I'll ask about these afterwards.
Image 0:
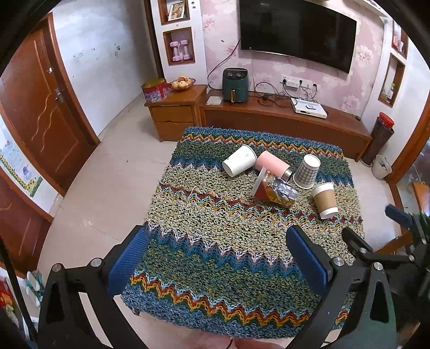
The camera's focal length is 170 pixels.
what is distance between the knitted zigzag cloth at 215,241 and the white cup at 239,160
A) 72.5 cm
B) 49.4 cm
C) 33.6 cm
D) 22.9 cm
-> D) 22.9 cm
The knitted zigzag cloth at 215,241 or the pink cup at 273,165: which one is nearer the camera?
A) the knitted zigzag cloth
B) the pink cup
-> A) the knitted zigzag cloth
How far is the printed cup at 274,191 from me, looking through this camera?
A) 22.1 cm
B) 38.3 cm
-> B) 38.3 cm
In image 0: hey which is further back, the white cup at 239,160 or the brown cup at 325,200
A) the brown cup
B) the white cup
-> B) the white cup
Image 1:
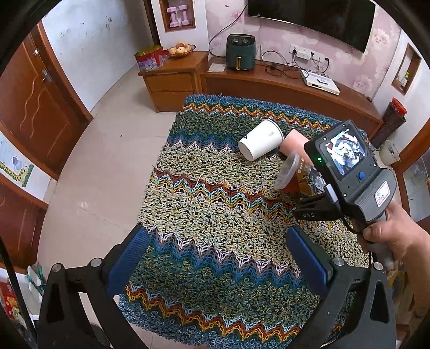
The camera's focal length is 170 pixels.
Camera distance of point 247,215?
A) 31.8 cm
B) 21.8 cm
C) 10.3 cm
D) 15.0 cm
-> A) 31.8 cm
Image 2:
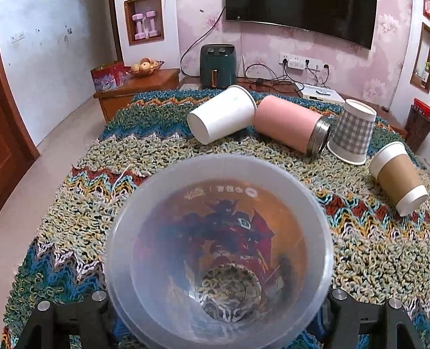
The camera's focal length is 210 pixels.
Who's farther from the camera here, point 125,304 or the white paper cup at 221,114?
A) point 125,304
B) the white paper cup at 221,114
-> B) the white paper cup at 221,114
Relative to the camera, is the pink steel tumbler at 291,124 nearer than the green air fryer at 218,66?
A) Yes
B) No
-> A) Yes
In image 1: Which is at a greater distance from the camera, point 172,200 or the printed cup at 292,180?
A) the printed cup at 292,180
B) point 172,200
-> B) point 172,200
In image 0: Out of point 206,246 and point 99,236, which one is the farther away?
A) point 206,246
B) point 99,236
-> B) point 99,236
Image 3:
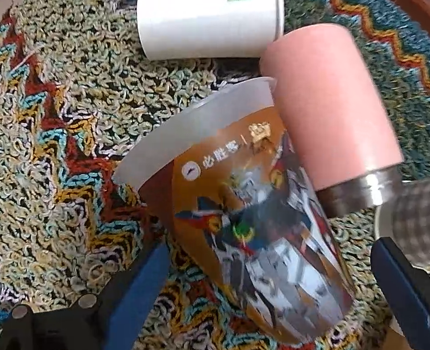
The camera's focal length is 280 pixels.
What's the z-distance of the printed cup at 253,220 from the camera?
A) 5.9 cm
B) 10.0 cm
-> B) 10.0 cm
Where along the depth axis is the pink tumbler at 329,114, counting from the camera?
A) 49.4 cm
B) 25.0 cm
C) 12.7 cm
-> C) 12.7 cm
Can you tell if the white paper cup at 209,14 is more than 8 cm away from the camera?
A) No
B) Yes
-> B) Yes
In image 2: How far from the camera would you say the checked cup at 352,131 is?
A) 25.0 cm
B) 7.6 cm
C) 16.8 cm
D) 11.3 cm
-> A) 25.0 cm
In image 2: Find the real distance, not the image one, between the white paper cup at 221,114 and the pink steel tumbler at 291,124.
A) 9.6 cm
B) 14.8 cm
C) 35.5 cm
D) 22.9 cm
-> A) 9.6 cm
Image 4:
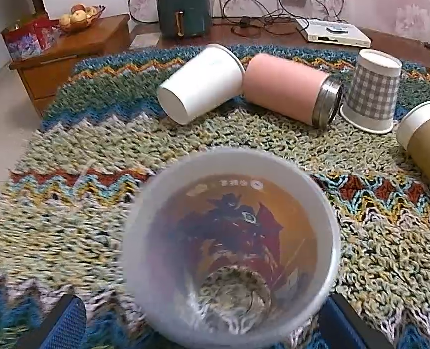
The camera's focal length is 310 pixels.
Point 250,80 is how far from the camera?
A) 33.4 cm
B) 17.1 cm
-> A) 33.4 cm
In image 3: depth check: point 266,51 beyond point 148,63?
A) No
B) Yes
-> A) No
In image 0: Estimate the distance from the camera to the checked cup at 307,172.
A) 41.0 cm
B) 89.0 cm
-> A) 41.0 cm
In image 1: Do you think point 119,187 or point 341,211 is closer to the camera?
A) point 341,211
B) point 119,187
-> A) point 341,211
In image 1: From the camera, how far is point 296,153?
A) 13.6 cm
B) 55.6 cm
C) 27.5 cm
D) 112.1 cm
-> C) 27.5 cm
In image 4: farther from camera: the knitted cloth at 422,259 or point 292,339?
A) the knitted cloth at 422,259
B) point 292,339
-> A) the knitted cloth at 422,259
